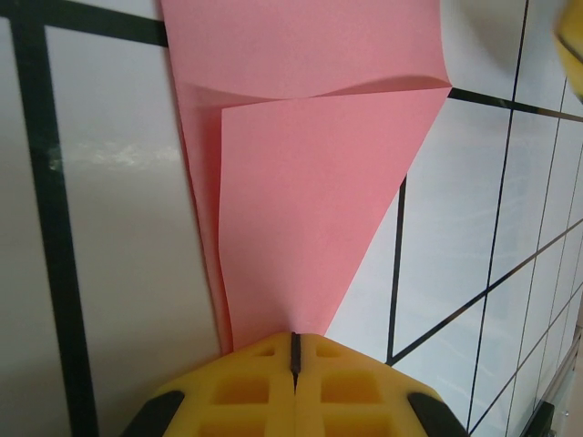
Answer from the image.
1. pointing at the pink paper @ (248, 52): required horizontal and vertical move
Use a full sentence.
You point straight at the pink paper @ (248, 52) after moving 1.0 cm to the left and 7.1 cm up.
2. Tell me the distance between the camera and the pink paper @ (248, 52). Use a full sentence.
Seen from the camera, the pink paper @ (248, 52) lies at a depth of 7.3 cm.
